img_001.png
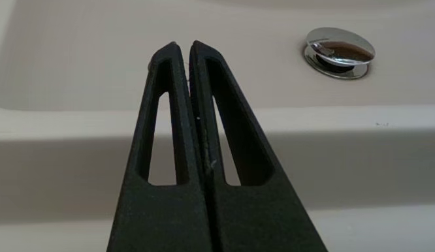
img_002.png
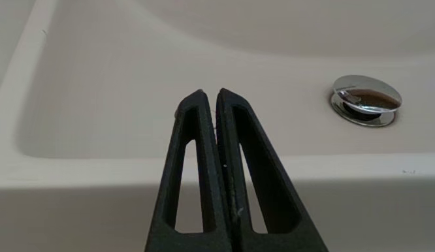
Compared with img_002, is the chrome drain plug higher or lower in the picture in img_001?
higher
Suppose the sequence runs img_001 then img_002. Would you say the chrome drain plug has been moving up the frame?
no
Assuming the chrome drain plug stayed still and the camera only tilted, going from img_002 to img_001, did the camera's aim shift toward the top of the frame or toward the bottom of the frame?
toward the bottom of the frame
